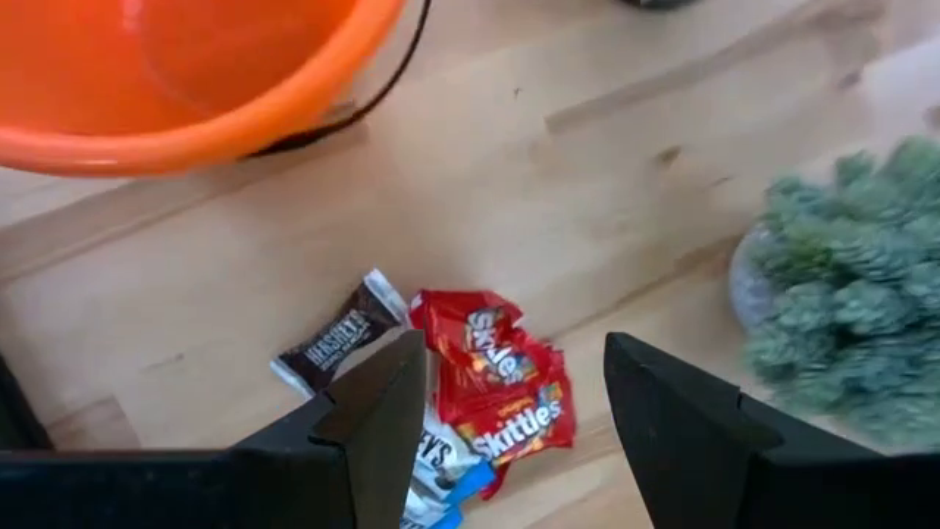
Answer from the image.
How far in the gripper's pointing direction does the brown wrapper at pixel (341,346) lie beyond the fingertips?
Around 4.6 in forward.
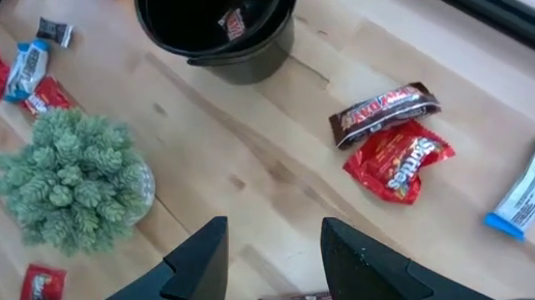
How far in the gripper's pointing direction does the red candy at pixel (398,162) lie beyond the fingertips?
Around 8.1 in forward.
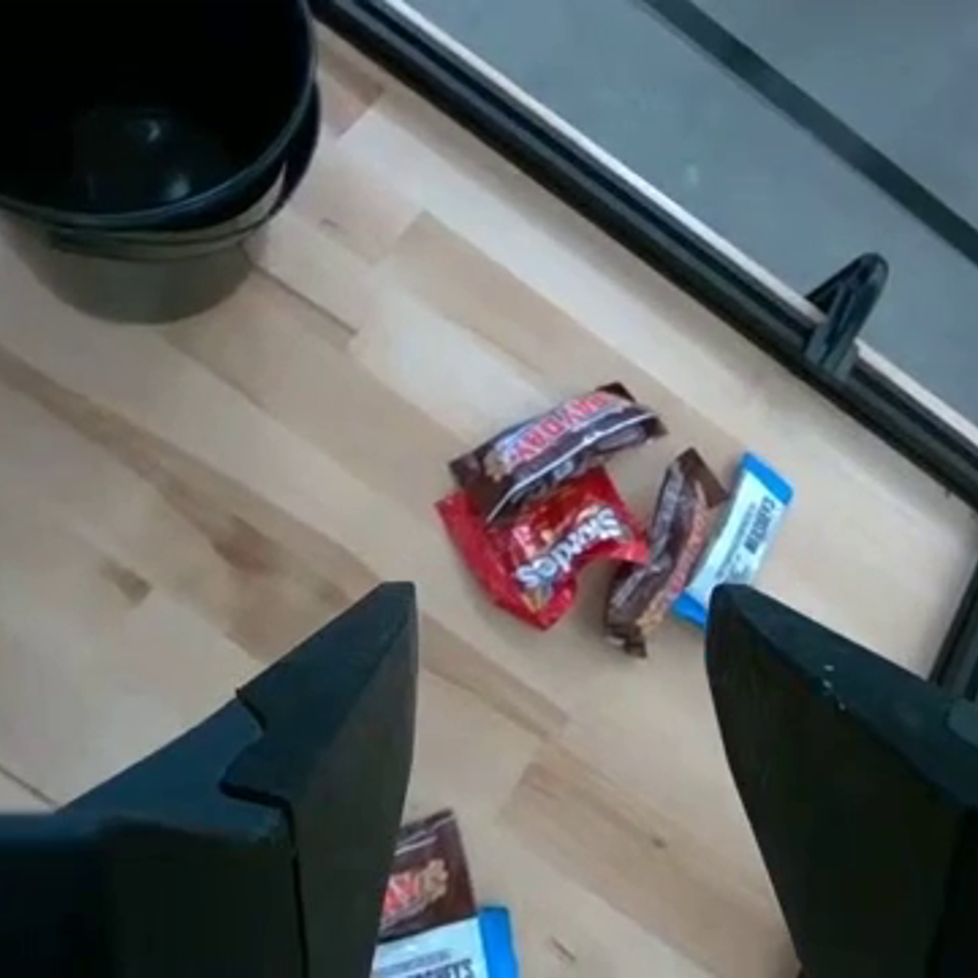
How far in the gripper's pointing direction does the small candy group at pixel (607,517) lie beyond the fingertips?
Around 10.7 in forward.
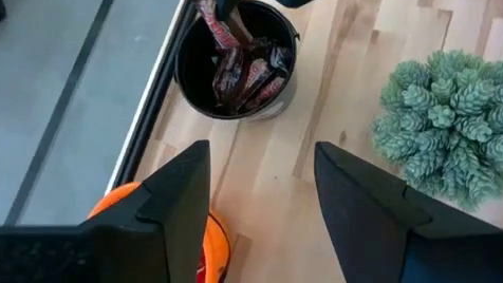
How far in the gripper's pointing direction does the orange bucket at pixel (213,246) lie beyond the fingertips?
Around 6.8 in forward.
